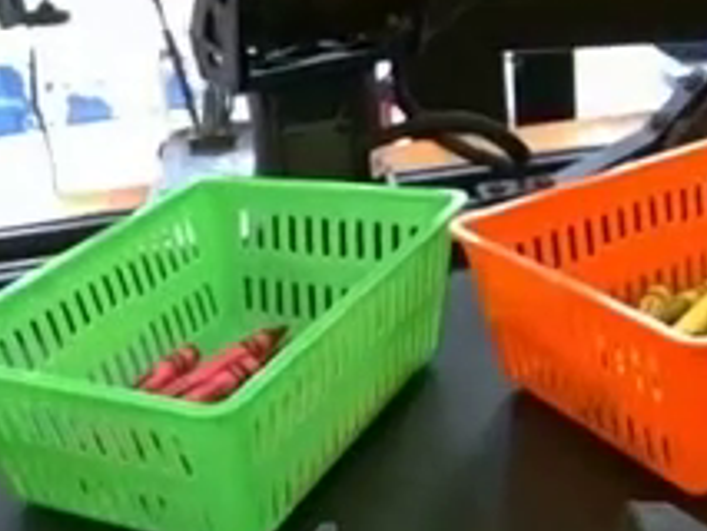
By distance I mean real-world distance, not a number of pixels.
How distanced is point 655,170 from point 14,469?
230mm

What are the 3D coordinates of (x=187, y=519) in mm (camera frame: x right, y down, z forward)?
(-45, 68, 284)

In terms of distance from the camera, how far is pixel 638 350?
27.3cm

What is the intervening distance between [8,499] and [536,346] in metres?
0.17

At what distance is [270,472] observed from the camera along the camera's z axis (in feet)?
0.92

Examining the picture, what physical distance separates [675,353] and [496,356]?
119mm

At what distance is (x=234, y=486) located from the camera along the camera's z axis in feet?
0.88

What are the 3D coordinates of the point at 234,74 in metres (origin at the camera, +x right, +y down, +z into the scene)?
(-0.048, -0.075, 0.437)

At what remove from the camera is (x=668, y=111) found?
448 millimetres

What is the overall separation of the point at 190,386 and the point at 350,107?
142mm

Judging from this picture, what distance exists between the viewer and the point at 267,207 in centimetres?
40.1

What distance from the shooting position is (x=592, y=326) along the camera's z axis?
11.31 inches

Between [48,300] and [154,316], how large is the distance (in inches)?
1.97

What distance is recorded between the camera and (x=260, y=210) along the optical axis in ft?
1.32

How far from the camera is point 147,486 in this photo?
0.28 meters

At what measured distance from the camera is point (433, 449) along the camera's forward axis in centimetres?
32.6

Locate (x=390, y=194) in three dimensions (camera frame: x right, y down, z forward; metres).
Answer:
(0.012, -0.024, 0.373)
